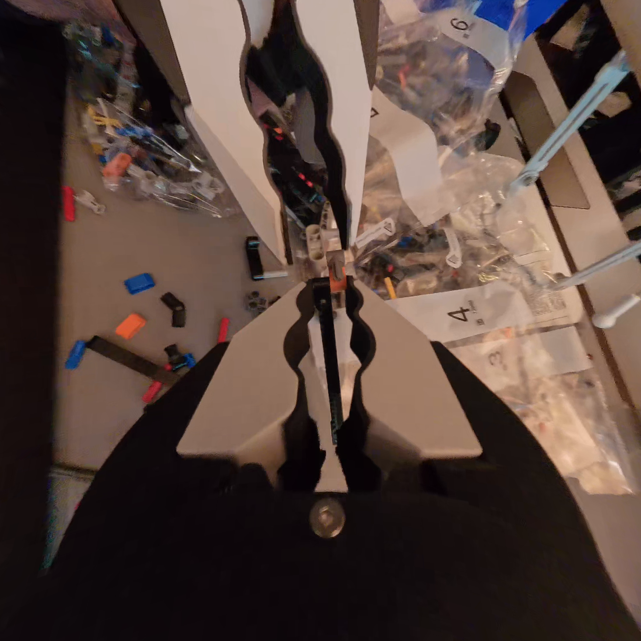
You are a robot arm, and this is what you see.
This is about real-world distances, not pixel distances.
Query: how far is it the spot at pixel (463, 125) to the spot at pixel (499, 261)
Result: 11.8 centimetres.
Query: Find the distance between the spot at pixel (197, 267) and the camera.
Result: 21.2 centimetres.
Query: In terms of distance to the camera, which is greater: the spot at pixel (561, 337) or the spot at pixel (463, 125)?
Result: The spot at pixel (561, 337).
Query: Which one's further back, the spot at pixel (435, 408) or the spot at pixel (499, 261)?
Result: The spot at pixel (499, 261).
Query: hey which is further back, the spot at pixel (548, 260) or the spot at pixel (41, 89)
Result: The spot at pixel (548, 260).
